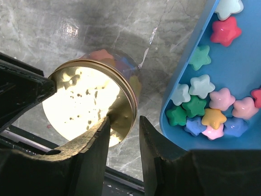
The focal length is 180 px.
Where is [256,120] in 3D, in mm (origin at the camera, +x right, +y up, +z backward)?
(127, -23, -176)

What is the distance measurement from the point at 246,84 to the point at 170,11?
0.10 metres

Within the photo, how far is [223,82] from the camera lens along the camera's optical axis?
173 millimetres

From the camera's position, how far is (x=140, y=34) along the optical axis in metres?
0.18

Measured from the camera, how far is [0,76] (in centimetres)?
10.0

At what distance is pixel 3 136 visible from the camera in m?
0.30

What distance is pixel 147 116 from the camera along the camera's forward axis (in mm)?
217

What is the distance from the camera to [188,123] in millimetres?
190

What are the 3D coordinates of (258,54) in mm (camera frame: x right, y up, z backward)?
(115, 39, -157)

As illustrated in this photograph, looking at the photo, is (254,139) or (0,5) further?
(0,5)

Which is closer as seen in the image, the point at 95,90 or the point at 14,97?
the point at 14,97

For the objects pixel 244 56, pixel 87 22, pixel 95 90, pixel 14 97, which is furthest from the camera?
pixel 87 22

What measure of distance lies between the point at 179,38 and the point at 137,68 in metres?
0.05

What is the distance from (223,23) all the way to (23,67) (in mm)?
163

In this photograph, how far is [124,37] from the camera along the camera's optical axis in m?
0.18

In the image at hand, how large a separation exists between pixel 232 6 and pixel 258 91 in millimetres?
81

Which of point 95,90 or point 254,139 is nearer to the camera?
point 95,90

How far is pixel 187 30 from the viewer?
0.543 feet

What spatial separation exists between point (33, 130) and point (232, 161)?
295mm

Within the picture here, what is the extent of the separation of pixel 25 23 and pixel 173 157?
0.21 m

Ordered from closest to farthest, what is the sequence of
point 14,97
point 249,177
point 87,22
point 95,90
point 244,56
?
point 249,177, point 14,97, point 95,90, point 244,56, point 87,22

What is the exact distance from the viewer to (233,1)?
134 millimetres

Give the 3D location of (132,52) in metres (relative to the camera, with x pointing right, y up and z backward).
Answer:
(0.002, 0.048, -0.185)
